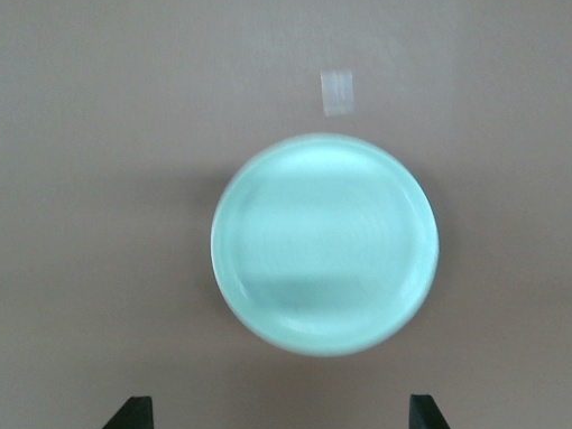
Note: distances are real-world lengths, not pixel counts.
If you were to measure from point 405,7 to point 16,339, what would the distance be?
1.433 ft

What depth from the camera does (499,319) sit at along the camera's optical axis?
0.376 metres

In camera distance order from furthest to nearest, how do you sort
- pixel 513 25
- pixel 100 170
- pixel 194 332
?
pixel 194 332 > pixel 100 170 > pixel 513 25

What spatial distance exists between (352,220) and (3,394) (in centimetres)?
37.0

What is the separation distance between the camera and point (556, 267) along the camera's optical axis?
363 mm

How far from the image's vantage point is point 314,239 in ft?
1.206

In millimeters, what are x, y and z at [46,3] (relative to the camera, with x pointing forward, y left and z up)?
(338, 176, 155)

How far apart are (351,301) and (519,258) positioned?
150 mm

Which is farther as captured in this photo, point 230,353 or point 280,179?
point 230,353

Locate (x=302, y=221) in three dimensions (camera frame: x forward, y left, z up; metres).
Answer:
(0.364, -0.014, -0.006)

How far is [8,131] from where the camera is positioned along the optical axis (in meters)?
0.360

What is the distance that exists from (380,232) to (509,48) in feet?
0.562

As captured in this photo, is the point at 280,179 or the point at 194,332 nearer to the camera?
the point at 280,179

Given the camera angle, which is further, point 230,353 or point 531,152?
point 230,353

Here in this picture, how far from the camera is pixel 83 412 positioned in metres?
0.416

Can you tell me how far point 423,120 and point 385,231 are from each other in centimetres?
9.4

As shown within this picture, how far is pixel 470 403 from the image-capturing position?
39.6 cm

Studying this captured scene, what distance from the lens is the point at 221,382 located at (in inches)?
15.84

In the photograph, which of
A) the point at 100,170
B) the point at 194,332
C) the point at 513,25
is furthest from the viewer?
the point at 194,332

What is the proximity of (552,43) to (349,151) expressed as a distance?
17.3 cm

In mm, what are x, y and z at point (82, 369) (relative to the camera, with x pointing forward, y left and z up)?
(405, 190, -145)

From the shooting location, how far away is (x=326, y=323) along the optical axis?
38.0cm

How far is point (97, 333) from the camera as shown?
15.62 inches
